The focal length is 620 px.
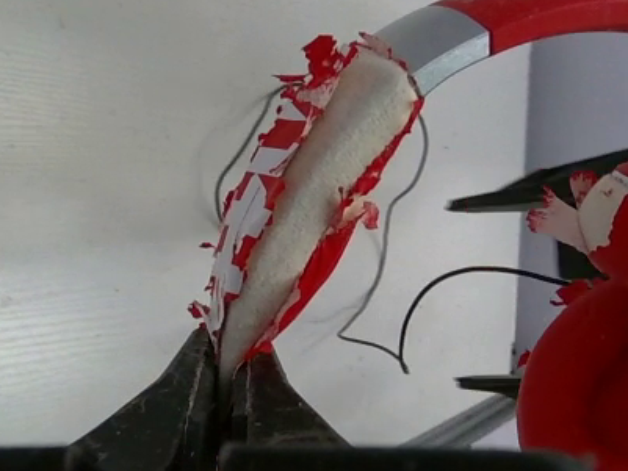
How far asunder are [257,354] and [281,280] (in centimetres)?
1.9

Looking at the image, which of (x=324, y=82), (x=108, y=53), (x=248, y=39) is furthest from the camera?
(x=248, y=39)

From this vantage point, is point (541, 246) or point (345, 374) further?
point (541, 246)

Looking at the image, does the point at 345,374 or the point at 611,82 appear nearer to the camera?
the point at 345,374

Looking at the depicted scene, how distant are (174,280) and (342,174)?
30.5cm

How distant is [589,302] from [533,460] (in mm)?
158

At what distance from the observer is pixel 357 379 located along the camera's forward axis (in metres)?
0.562

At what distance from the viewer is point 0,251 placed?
0.305 m

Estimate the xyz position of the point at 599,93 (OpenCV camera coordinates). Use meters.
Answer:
(0.345, -0.172, 0.792)

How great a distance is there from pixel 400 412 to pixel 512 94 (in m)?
0.396

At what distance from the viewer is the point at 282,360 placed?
0.481m

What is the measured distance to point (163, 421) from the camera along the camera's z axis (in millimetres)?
87

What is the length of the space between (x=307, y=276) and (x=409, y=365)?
540mm

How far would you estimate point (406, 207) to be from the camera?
60.0 cm

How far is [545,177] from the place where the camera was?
29.9 centimetres

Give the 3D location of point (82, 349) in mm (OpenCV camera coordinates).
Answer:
(-136, 67, 345)

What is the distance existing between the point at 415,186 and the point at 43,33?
383 millimetres

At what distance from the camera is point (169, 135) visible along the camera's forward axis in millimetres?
383

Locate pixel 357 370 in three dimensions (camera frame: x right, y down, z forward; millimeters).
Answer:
(39, 123, 560)

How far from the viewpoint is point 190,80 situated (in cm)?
39.2

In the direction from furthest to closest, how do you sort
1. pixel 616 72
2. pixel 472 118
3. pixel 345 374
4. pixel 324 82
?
pixel 616 72 > pixel 472 118 > pixel 345 374 > pixel 324 82

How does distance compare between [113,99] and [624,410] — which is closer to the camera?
[624,410]

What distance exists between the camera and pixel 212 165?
41.1 centimetres
